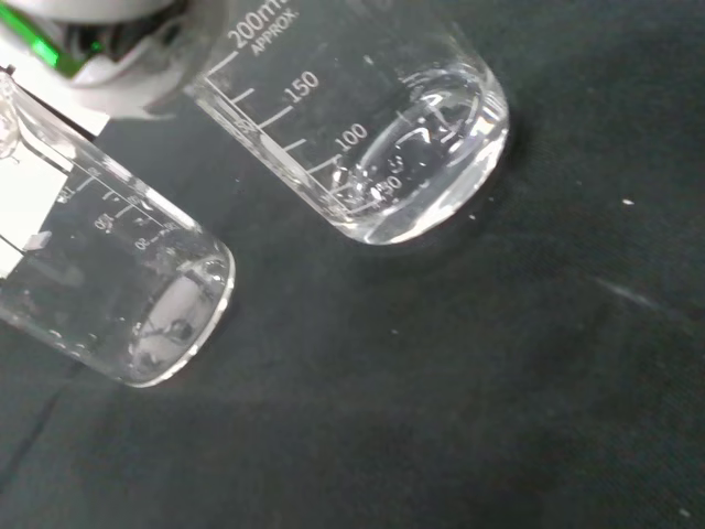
[INFO] pixel (328,336) depth (from camera): 188 mm
[INFO] pixel (393,40) depth from viewpoint: 159 mm
[INFO] pixel (64,171)/pixel (467,89) closer to camera: pixel (467,89)
[INFO] depth of pixel (570,169): 162 mm
[INFO] distance pixel (653,42) to pixel (467,89): 47 mm
